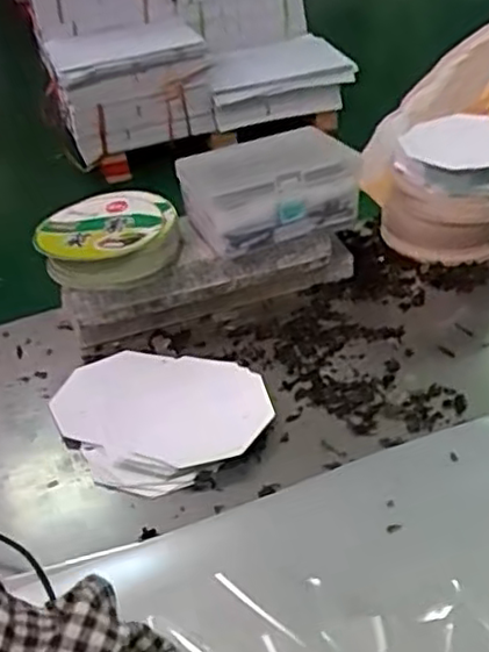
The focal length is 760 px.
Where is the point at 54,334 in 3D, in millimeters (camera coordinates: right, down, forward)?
(-221, 10, 886)

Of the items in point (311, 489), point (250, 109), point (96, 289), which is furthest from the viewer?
point (250, 109)

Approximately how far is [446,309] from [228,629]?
17.25 inches

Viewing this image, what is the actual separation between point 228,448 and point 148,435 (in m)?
0.080

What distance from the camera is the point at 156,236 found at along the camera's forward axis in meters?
0.797

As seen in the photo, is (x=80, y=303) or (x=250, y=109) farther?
(x=250, y=109)

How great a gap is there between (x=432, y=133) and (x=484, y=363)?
314 mm

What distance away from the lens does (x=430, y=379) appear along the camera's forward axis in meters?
0.751

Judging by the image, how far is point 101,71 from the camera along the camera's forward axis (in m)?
2.359

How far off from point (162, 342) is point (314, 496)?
0.285 meters

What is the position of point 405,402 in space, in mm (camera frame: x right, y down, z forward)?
(157, 75, 728)

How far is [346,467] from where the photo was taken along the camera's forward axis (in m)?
0.653

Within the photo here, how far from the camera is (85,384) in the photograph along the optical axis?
0.788 m

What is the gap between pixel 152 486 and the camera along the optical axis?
26.36 inches

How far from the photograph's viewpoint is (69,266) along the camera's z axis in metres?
0.786

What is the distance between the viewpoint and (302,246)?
0.852 metres

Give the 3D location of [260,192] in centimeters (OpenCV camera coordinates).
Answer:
(1.7, -13.6, 79.7)

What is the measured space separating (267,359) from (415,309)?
0.598ft

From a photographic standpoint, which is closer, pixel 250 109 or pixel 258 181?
pixel 258 181

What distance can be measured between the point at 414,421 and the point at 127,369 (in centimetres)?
30.1

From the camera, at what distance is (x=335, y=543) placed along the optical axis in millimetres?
595

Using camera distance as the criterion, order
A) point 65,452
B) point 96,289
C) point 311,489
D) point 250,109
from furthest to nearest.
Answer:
1. point 250,109
2. point 96,289
3. point 65,452
4. point 311,489

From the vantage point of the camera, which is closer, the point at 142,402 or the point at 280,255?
the point at 142,402
